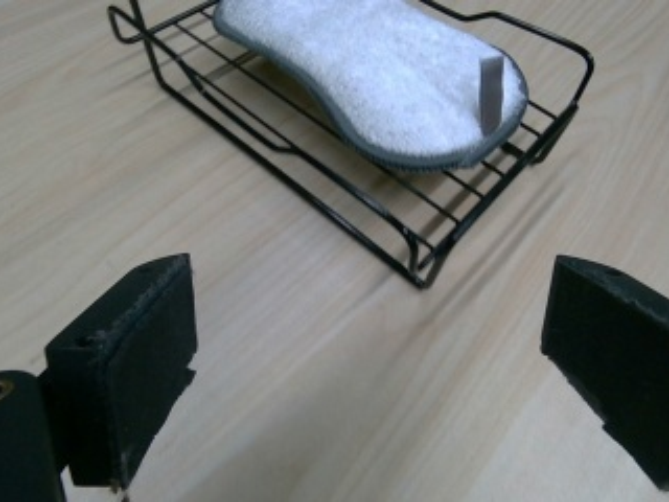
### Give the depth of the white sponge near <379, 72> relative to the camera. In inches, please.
I'd estimate 8.0 inches.

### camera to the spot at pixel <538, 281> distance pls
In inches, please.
It's 8.4 inches away.

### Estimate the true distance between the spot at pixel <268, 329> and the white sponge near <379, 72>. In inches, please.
4.9 inches or so.

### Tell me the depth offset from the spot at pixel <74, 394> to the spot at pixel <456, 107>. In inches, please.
Looks like 5.3 inches.

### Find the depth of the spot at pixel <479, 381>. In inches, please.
I'd estimate 7.3 inches.

